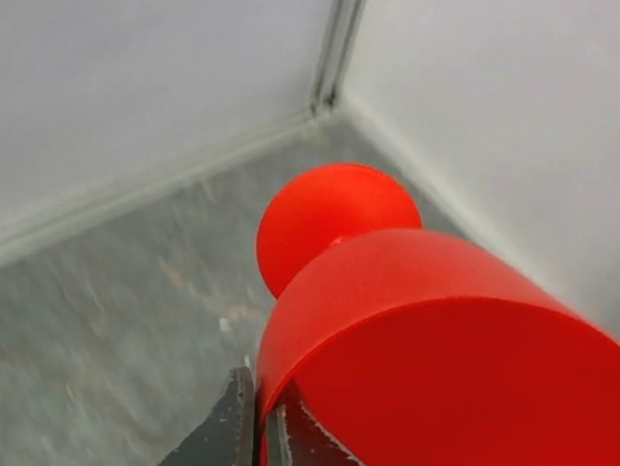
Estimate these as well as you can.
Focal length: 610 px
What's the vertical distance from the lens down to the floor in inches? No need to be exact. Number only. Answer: 21
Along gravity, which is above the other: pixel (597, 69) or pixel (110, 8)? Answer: pixel (597, 69)
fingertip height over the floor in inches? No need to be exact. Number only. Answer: 16
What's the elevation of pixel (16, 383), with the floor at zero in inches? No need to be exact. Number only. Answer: 0
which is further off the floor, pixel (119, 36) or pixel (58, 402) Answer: pixel (119, 36)
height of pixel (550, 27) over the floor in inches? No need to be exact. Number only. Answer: 9
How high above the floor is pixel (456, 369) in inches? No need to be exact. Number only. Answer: 16
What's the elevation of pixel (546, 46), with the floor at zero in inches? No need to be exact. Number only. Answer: 8
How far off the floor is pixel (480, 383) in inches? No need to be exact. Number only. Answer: 16
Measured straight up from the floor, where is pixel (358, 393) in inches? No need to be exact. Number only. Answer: 15
